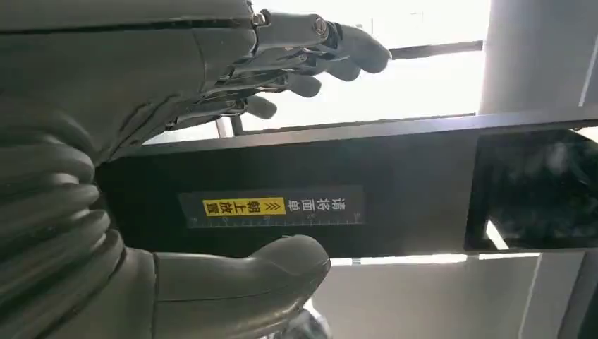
Point to the black scanner post.
(x=395, y=191)
